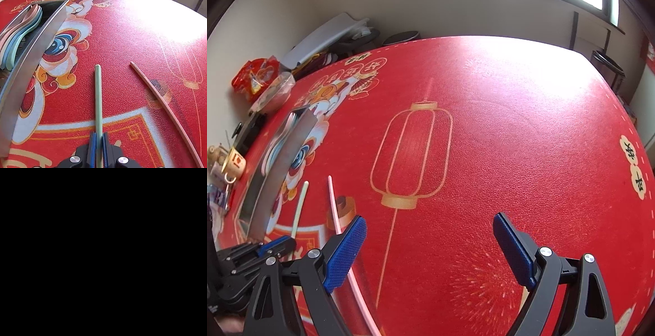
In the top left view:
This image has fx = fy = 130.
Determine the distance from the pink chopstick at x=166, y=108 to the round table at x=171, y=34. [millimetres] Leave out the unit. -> 186
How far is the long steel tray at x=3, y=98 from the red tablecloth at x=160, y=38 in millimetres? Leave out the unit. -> 267
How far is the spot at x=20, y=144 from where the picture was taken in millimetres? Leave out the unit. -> 108
